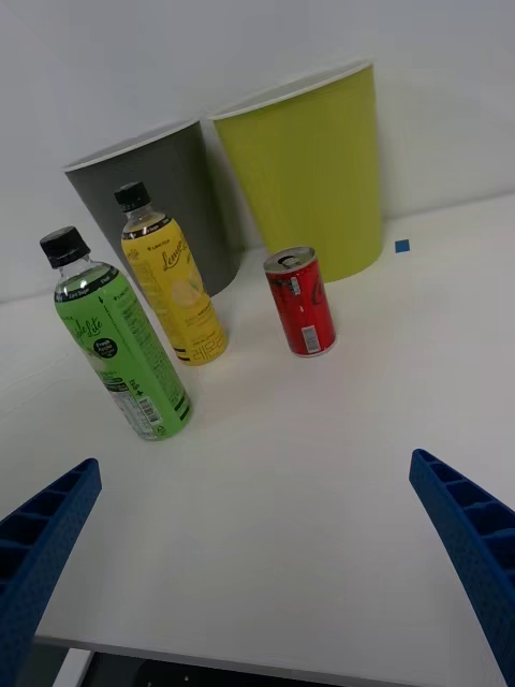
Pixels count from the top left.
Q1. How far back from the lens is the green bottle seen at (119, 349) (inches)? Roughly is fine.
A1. Its depth is about 14 in.

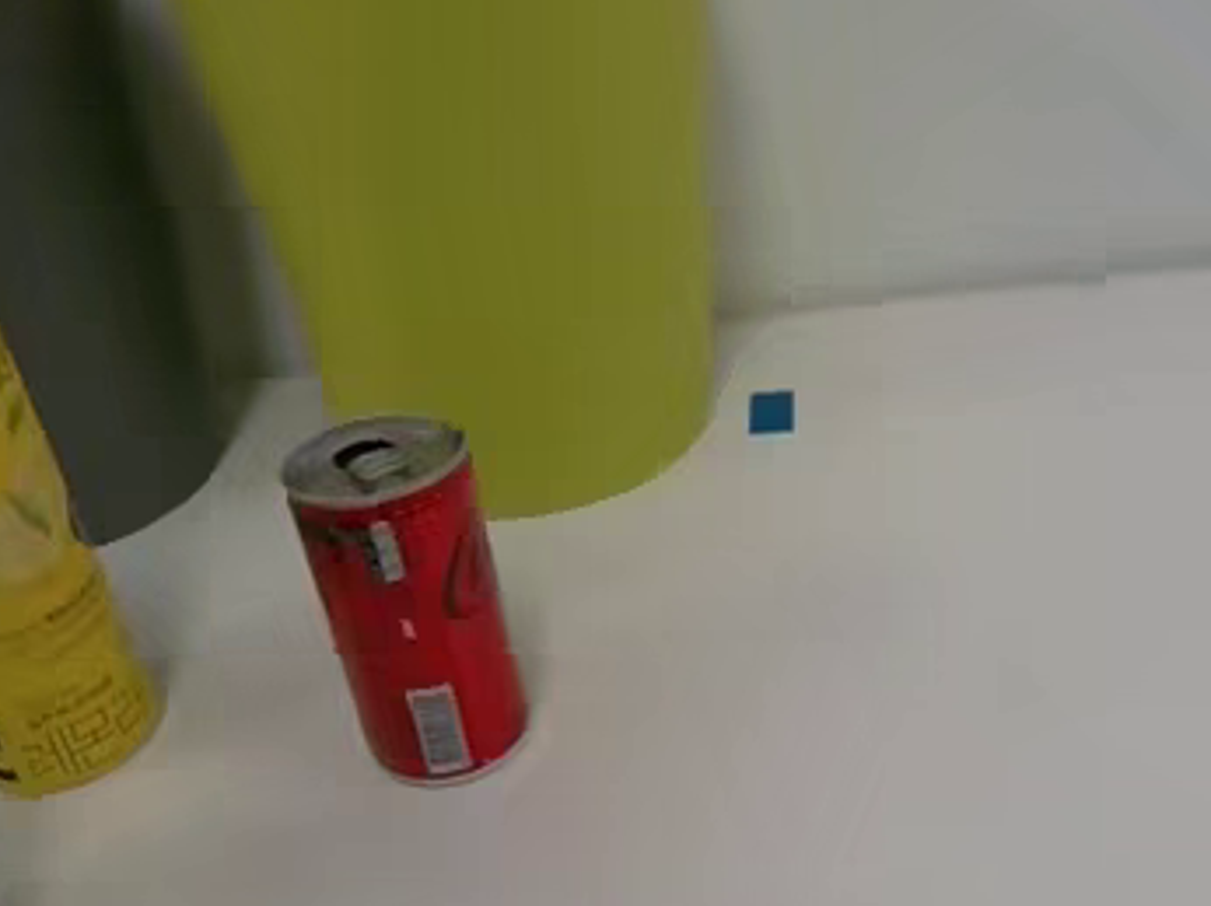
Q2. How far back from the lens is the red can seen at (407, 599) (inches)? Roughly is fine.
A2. Its depth is about 15 in.

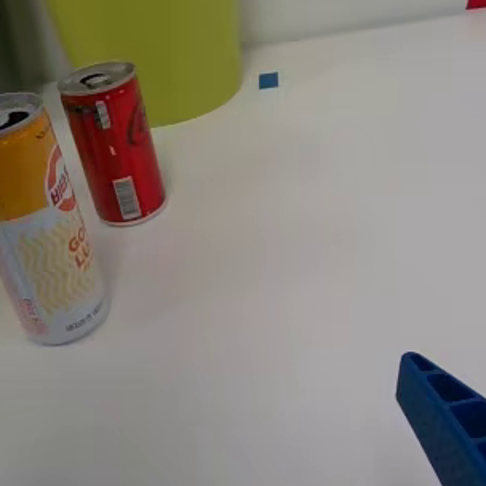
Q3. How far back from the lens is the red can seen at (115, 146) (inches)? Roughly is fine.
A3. Its depth is about 16 in.

